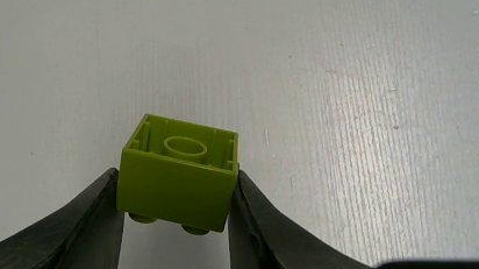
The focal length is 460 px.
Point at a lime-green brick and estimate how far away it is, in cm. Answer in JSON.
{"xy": [179, 164], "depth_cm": 12.1}
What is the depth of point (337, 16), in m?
0.31
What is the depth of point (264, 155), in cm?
30.5
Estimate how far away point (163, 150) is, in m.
0.14
